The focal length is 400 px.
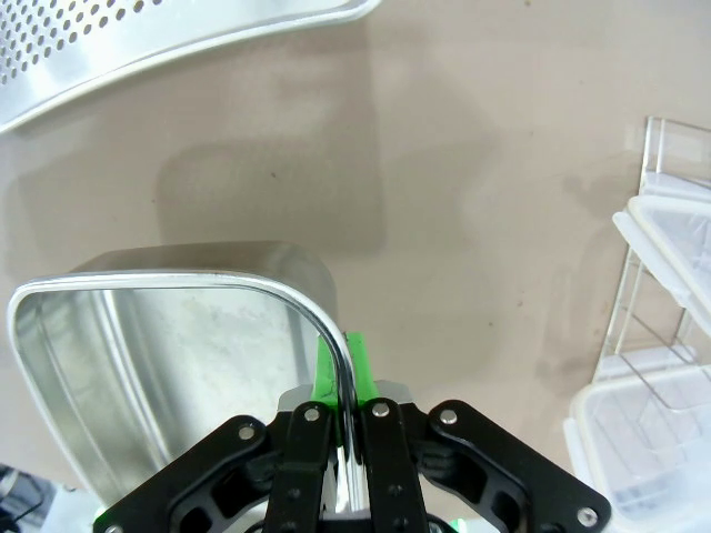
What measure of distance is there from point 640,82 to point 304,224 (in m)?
0.259

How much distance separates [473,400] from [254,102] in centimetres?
28.1

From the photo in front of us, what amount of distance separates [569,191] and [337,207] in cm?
15.9

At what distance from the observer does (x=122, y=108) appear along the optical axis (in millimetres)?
224

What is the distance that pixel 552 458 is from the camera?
1.174ft

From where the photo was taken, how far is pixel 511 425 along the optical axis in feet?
1.099

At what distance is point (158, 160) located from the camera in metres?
0.241

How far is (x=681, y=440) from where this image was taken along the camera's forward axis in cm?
24.4

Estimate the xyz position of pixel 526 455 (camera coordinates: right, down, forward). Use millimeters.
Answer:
(41, 44, 85)

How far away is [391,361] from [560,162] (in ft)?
0.621

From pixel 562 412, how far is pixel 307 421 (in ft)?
1.042

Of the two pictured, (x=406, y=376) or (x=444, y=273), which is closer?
(x=444, y=273)

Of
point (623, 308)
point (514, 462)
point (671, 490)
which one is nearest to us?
point (514, 462)

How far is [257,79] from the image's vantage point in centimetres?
22.1

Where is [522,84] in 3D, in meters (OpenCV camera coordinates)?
(0.104, -0.119, 0.219)

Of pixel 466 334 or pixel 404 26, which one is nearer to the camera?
pixel 404 26

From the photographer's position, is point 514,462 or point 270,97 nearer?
point 514,462

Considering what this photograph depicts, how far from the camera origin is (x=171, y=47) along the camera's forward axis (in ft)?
0.685

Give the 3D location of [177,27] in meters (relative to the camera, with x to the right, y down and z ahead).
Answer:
(-0.113, -0.156, 0.203)

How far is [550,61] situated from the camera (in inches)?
8.30

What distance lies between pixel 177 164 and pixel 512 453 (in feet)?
0.816

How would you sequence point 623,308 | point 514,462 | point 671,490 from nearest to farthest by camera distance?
point 514,462 < point 671,490 < point 623,308

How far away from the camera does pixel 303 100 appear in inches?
8.93
